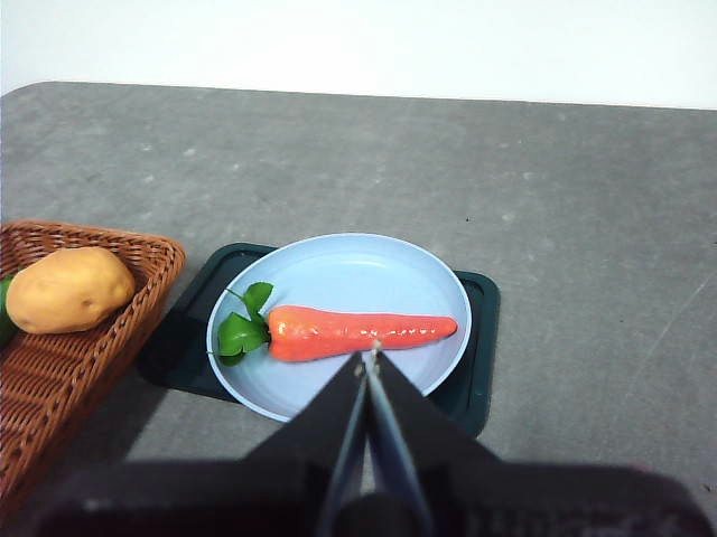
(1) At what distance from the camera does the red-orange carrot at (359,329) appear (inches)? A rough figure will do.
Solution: 14
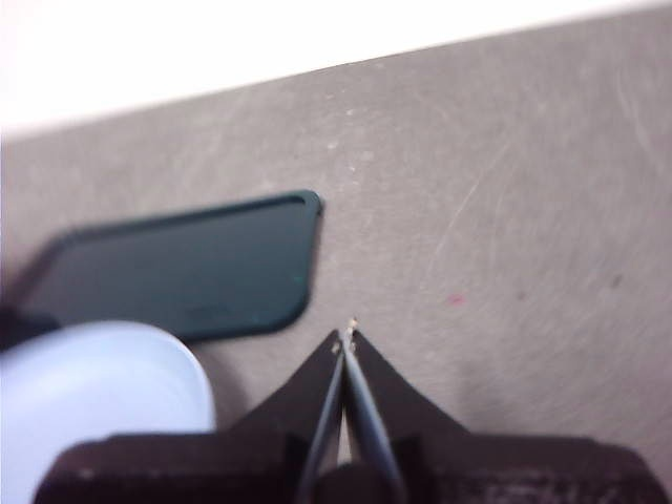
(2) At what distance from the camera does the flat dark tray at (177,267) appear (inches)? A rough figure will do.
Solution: 14
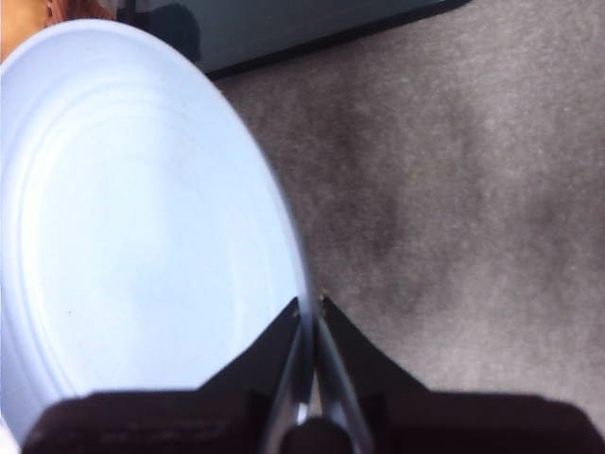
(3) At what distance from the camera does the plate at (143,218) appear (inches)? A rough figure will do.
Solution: 7
